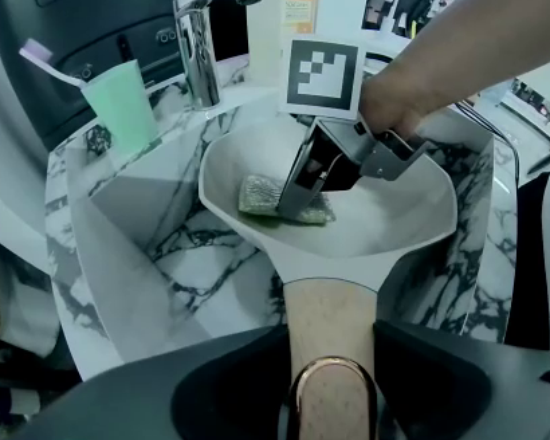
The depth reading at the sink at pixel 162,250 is 308 mm.
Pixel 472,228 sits 113 mm from the camera.
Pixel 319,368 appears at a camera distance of 76 mm.
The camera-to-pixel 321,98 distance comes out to 145 mm.
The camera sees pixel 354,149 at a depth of 161 mm.
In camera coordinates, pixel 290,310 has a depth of 99 mm.
